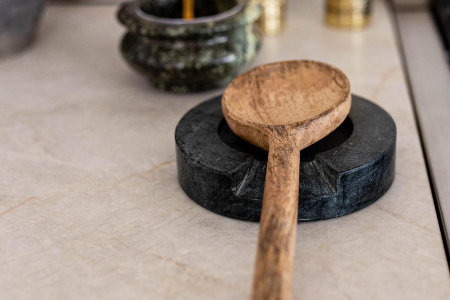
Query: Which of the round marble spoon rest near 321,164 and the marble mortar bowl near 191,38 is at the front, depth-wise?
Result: The round marble spoon rest is closer.
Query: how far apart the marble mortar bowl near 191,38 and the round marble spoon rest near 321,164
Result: It comes to 15.7 centimetres.
